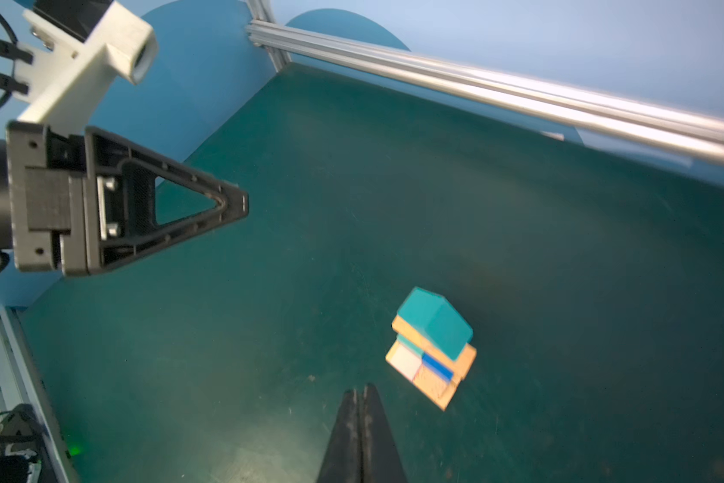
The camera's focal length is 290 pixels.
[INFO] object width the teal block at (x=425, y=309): 0.031 meters
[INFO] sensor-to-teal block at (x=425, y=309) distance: 0.233 meters
